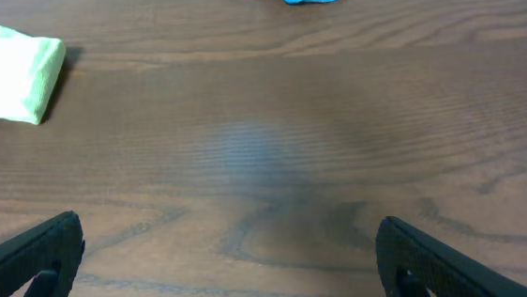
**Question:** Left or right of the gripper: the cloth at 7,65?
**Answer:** Left

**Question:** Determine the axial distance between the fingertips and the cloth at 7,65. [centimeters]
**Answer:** 27cm

